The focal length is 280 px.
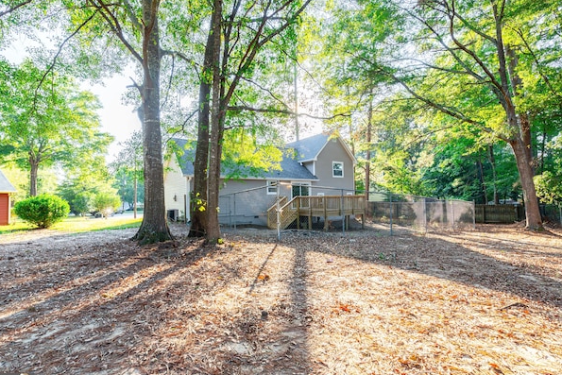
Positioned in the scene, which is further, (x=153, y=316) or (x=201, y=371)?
(x=153, y=316)

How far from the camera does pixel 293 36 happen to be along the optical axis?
23.7 feet

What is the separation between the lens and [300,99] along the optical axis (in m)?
9.00

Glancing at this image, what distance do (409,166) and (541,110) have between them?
49.9 ft

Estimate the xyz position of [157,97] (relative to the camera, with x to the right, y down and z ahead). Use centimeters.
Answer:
(-341, -246, 759)

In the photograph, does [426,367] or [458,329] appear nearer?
[426,367]

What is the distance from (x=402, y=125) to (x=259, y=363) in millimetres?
12870

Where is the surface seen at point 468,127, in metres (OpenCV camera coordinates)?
(9.41, -3.02, 14.08)

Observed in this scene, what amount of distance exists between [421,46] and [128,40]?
11.1 meters

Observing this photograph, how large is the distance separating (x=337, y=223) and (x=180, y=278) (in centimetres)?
1283

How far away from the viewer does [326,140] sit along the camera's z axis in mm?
19792

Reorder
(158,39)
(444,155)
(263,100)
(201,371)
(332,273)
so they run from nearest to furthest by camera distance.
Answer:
(201,371) → (332,273) → (158,39) → (263,100) → (444,155)

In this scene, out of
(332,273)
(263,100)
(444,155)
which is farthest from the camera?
(444,155)

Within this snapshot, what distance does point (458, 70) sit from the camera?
11637 millimetres

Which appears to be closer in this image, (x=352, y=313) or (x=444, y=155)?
(x=352, y=313)

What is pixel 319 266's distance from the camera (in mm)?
5643

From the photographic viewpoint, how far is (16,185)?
33.3 m

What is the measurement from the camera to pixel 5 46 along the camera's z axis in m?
7.32

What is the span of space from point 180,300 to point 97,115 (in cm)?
2243

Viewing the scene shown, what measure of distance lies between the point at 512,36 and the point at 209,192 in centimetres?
1286

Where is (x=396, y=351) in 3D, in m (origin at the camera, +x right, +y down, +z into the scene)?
(0.99, 1.41, 2.38)

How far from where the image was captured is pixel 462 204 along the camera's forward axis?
1333cm

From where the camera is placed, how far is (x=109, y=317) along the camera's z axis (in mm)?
3111
